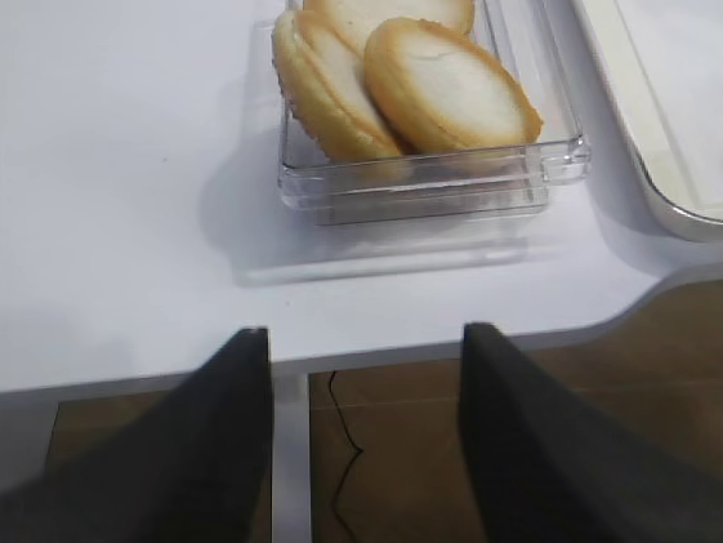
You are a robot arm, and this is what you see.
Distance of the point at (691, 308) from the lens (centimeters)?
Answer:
The depth is 116.1 centimeters.
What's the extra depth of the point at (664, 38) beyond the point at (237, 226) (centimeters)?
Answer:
By about 5.3 centimeters.
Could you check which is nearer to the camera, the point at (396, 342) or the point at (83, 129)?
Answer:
I'd say the point at (396, 342).
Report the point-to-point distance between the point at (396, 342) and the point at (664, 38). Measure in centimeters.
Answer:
Close to 25.8 centimeters.
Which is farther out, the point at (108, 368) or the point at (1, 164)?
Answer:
It would be the point at (1, 164).
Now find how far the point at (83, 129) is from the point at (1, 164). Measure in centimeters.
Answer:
About 4.8 centimeters apart.
